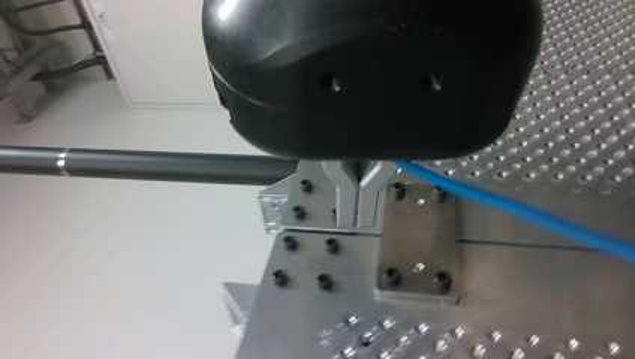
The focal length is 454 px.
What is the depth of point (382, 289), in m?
0.28
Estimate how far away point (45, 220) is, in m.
1.40
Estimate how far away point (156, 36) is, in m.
1.57
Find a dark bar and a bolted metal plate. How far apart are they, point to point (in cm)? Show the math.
Dark bar: pixel (150, 165), depth ~ 45.1 cm
Bolted metal plate: pixel (420, 239), depth ~ 30.5 cm
Difference in the image plane ~ 24.3 cm
Depth difference = 45.1 - 30.5 = 14.6 cm
Straight-line distance = sqrt(difference in the image plane**2 + depth difference**2) = sqrt(24.3**2 + 14.6**2) = 28.3 cm
